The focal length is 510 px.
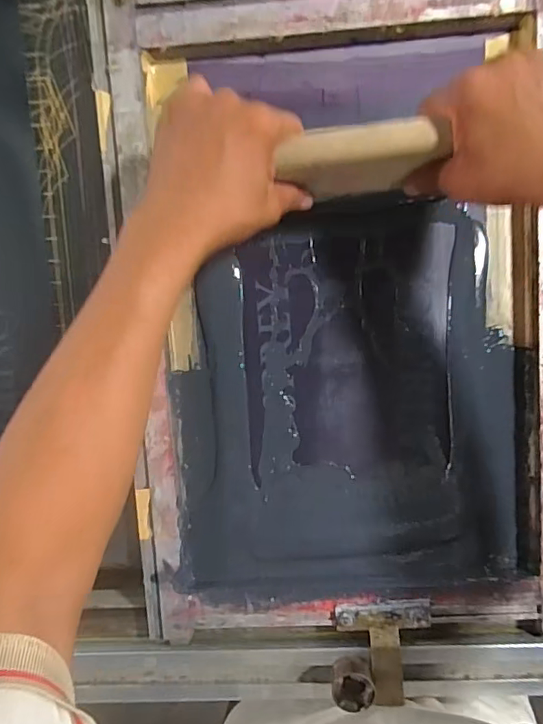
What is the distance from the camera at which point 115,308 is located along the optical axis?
302 mm

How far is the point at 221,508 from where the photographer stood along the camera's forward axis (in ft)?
1.590

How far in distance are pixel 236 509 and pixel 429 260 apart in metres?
0.290

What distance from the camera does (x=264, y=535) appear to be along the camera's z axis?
1.571ft

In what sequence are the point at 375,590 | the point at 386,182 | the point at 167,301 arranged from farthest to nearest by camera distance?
1. the point at 375,590
2. the point at 386,182
3. the point at 167,301

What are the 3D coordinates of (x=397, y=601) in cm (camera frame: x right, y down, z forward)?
(11.6, 22.1, 45.0)

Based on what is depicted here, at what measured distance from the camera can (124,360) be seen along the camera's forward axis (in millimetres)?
297

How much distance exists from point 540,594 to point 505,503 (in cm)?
8.3

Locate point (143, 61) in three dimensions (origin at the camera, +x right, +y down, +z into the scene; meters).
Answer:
(-0.108, -0.255, 0.467)

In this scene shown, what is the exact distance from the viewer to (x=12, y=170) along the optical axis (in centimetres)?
49.4

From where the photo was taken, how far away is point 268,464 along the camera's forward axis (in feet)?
1.586

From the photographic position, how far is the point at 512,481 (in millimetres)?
459

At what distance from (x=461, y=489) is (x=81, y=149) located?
0.472 metres

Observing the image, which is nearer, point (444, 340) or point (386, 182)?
point (386, 182)

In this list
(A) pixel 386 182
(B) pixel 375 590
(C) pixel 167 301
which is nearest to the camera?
(C) pixel 167 301

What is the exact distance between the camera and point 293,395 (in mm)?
479

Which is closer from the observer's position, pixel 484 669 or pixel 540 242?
pixel 540 242

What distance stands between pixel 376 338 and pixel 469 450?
13.8 cm

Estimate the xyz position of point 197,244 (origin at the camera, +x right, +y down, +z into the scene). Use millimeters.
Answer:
(-43, -68, 314)

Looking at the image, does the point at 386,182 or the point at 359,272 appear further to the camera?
the point at 359,272

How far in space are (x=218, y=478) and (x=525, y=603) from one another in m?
0.304

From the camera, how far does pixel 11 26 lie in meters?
0.490

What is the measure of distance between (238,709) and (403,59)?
66.2cm
